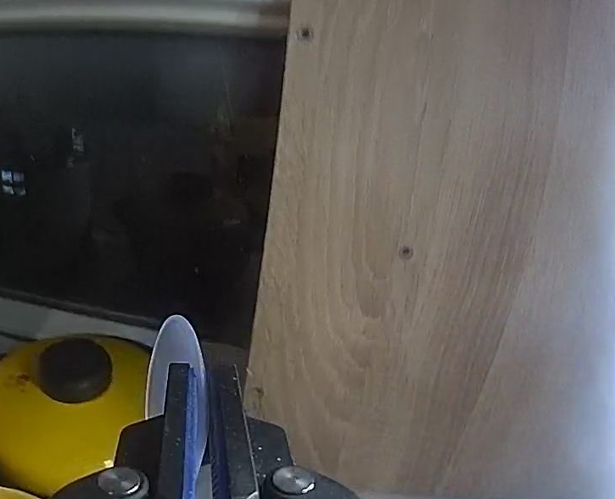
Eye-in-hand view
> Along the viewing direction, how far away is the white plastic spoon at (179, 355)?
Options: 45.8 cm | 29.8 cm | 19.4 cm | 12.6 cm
12.6 cm
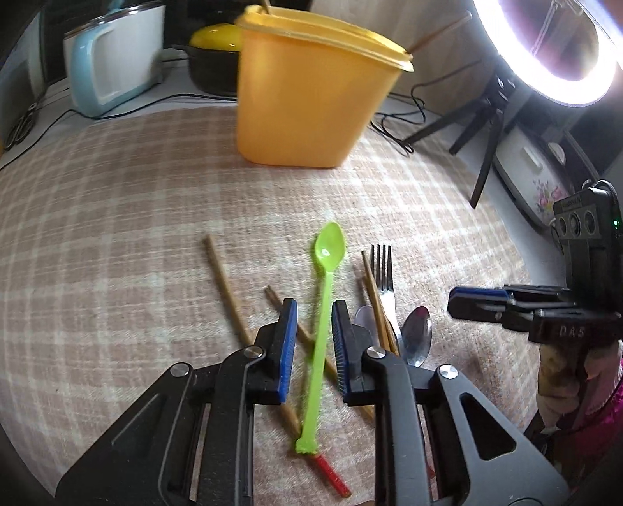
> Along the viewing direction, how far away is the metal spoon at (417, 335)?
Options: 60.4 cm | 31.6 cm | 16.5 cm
16.5 cm
